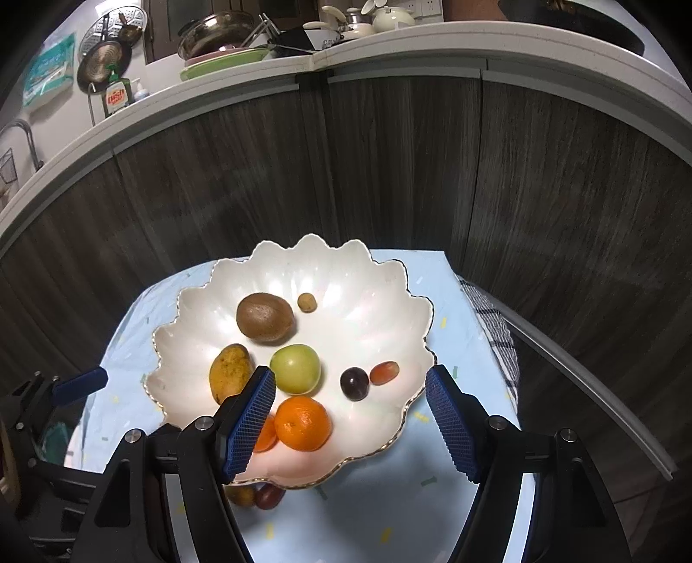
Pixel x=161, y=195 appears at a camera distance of 39.2 centimetres.
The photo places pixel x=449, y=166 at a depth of 32.2 centimetres.
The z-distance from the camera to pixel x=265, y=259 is 32.8 centimetres.
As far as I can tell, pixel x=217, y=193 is 46.5 centimetres from the camera.
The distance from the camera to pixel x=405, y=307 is 25.2 centimetres.
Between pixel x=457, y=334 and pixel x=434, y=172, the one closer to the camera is pixel x=457, y=334.
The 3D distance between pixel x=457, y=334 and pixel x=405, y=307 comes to 7.4 centimetres.
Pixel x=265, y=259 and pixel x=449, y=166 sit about 28.1 centimetres from each other.
